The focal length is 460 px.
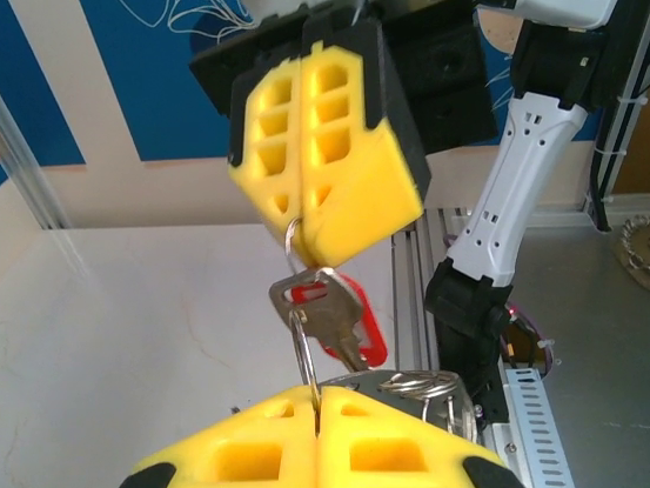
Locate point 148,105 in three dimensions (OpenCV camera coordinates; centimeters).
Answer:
(-29.7, -23.4, 76.5)

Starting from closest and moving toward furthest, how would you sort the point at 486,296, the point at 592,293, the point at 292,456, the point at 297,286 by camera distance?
the point at 292,456 < the point at 297,286 < the point at 486,296 < the point at 592,293

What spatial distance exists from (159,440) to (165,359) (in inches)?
4.79

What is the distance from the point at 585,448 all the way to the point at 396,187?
20.24 inches

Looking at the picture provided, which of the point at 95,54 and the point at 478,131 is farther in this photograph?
the point at 95,54

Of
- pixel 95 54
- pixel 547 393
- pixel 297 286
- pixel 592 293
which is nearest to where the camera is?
pixel 297 286

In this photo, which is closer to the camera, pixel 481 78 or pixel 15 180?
pixel 481 78

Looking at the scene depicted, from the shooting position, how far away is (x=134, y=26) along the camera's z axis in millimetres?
685

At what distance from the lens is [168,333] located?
68.2 centimetres

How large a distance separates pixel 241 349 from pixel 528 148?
441 mm

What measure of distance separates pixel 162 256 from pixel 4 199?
12.69 inches

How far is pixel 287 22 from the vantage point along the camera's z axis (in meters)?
0.157

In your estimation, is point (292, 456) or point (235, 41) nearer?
point (292, 456)

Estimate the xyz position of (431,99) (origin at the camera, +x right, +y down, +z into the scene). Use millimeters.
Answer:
(39, -53, 170)

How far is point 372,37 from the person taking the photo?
13.2 cm

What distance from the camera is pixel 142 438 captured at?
1.827ft

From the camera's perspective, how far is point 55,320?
72.3cm

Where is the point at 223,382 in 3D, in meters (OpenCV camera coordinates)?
(-0.134, 0.183, 0.608)

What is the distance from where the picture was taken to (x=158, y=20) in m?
0.676

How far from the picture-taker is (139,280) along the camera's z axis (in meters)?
0.778

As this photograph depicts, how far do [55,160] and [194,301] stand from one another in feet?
1.353

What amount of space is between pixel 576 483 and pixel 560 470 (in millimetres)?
17

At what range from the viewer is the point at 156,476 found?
6.2 cm
